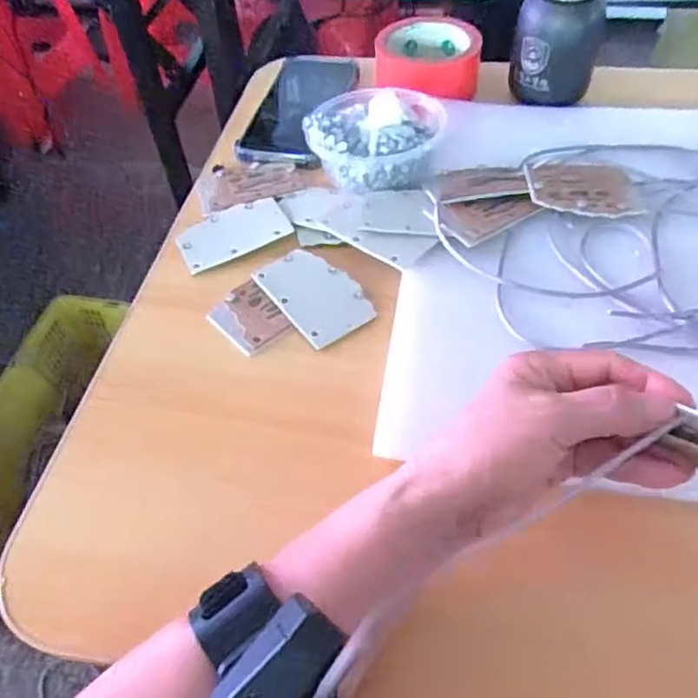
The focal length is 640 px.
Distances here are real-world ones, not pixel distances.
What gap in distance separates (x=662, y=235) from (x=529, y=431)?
0.26 meters

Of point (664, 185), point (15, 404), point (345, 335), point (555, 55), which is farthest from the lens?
point (15, 404)

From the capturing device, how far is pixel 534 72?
0.56 metres

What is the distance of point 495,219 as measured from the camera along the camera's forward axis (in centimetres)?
47.2

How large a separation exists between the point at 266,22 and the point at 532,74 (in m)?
0.73

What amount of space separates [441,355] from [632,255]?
0.545ft

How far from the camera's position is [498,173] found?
1.653ft

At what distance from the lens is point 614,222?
0.47 meters

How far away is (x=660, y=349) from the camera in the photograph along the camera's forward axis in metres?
0.39

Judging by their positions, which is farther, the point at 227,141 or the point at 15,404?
the point at 15,404

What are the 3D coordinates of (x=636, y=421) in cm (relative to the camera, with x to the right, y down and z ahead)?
(12.8, 3.2, 28.3)

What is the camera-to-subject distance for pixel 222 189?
536 millimetres

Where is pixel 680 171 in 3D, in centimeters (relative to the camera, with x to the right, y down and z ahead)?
(26.0, -13.9, 49.8)

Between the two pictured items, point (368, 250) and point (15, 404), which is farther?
point (15, 404)

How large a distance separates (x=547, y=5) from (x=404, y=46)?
5.76 inches

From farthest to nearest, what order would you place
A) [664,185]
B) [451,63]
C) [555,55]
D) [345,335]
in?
[451,63]
[555,55]
[664,185]
[345,335]

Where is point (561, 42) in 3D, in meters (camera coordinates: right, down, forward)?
(0.181, -0.261, 0.541)

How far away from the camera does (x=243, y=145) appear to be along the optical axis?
0.56 m

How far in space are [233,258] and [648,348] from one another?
0.29 meters

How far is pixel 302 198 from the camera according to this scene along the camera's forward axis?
51.4 cm

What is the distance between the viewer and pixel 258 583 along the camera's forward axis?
0.27 metres

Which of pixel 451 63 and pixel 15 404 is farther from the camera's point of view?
pixel 15 404

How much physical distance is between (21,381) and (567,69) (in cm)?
89.0
